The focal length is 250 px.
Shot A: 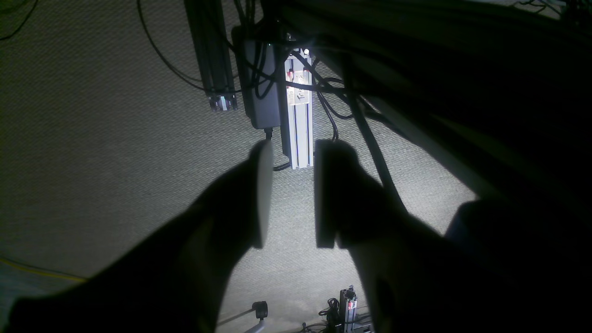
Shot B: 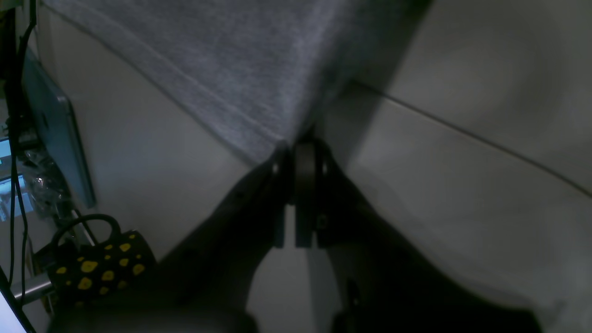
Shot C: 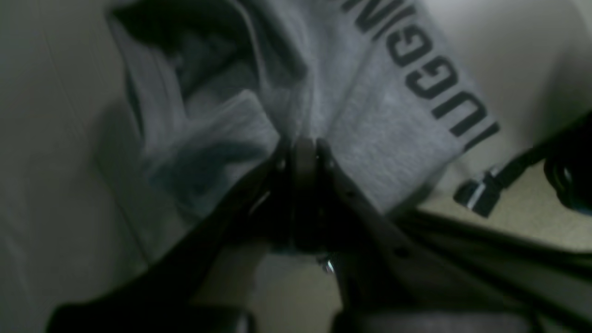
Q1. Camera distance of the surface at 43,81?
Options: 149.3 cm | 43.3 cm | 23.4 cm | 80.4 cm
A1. 23.4 cm

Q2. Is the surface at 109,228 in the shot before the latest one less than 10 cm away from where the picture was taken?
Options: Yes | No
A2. No

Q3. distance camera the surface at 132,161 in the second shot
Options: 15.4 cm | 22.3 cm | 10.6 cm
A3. 22.3 cm

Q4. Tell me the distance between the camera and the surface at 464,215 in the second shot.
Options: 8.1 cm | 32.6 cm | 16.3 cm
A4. 8.1 cm

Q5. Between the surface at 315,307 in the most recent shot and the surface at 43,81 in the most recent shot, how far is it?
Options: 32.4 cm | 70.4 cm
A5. 32.4 cm

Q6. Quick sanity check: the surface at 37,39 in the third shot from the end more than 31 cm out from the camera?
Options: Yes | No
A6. Yes

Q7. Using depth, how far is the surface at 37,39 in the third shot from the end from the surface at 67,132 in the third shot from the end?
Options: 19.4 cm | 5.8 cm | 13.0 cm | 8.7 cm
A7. 19.4 cm

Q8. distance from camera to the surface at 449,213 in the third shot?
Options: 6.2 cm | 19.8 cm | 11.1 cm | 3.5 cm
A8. 19.8 cm

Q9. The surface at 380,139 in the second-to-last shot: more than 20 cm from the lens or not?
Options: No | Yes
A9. No

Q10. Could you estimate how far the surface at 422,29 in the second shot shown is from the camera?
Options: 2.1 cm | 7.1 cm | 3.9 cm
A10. 7.1 cm

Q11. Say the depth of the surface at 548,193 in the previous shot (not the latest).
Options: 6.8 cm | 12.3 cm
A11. 6.8 cm

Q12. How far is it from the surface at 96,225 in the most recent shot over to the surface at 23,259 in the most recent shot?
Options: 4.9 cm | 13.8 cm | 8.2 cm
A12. 8.2 cm

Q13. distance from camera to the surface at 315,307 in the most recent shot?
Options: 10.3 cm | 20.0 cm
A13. 20.0 cm

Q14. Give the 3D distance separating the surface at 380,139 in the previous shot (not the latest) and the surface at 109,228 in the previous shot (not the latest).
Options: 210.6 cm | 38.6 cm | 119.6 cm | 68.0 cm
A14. 38.6 cm

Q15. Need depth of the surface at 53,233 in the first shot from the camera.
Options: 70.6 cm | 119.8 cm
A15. 70.6 cm

